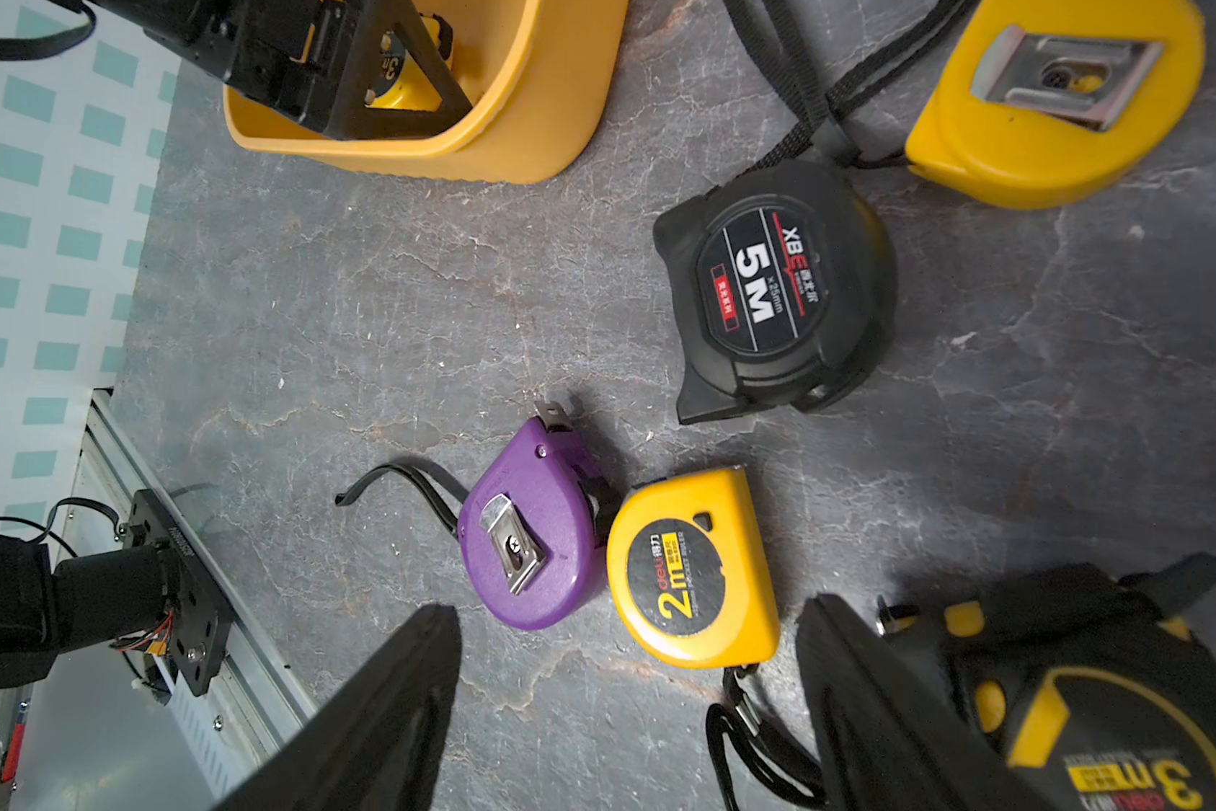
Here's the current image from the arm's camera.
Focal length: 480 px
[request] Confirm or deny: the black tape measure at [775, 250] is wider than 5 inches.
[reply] No
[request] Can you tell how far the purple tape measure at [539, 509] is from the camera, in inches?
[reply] 7.6
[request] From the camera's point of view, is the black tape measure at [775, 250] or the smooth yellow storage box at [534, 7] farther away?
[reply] smooth yellow storage box
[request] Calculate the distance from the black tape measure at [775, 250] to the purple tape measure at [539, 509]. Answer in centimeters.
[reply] 12.7
